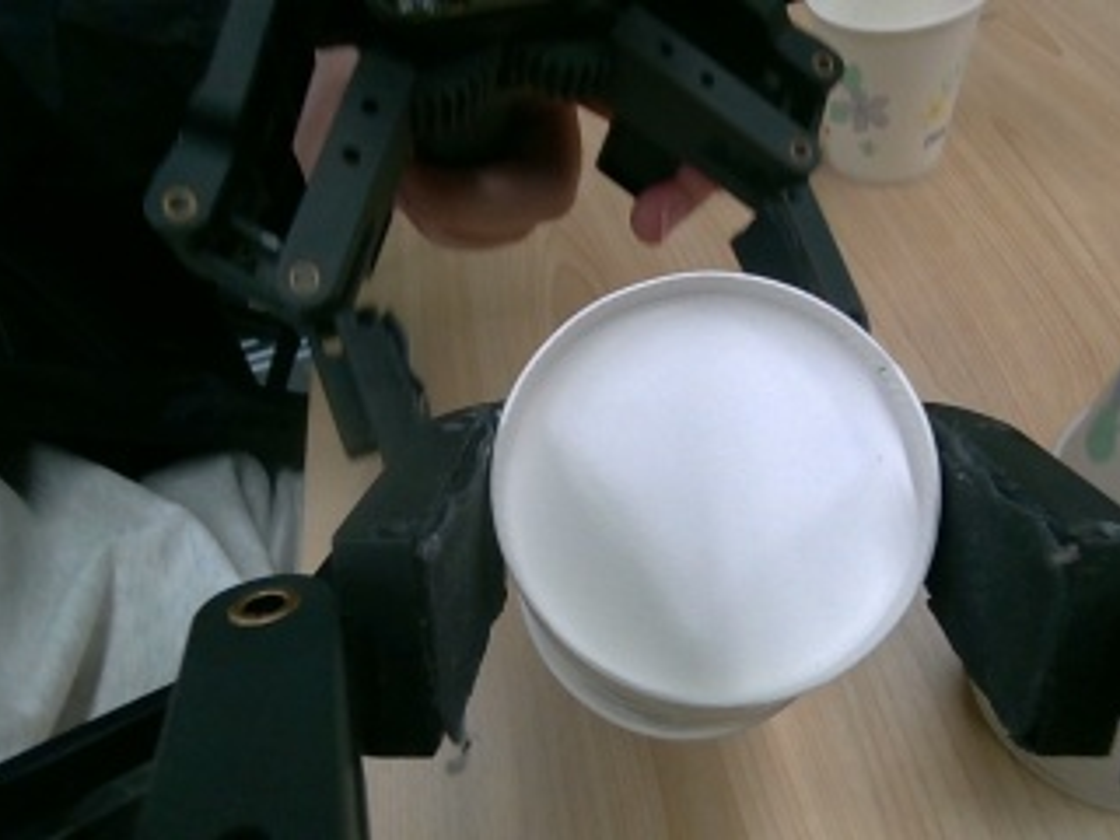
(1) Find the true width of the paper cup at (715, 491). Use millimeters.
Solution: 51
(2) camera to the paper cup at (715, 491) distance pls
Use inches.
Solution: 3.5
